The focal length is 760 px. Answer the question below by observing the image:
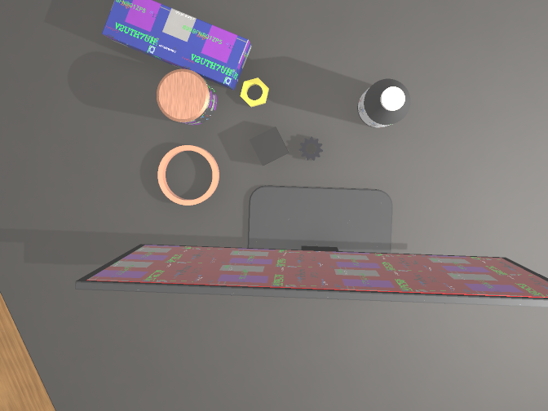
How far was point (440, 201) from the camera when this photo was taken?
1165mm

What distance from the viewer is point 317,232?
116.4cm

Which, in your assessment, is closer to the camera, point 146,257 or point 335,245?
point 146,257

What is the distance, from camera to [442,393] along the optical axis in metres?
1.185

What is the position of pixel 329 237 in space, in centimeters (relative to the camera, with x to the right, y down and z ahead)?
(8.6, 4.9, 116.4)

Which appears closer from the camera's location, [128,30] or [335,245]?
[128,30]

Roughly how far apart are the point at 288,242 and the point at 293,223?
3.1cm

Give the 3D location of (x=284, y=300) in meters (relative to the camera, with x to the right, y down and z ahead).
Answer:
(0.016, 0.148, 1.183)

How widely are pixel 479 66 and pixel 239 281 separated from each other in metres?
0.590

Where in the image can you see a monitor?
[324, 270]

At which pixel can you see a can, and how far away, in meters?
(186, 97), 1.057 meters

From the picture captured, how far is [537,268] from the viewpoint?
1167 millimetres

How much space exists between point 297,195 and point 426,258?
0.816 ft

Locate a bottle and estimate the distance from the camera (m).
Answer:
[384, 103], 0.967 m

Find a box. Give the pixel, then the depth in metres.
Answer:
(178,40), 1.089 metres

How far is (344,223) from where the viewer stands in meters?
1.162

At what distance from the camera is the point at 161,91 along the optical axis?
1.057 meters

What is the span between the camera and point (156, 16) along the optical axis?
1.088m

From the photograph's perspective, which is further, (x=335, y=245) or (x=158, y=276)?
(x=335, y=245)

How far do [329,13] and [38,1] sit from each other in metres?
0.445

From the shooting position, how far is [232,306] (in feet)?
3.891
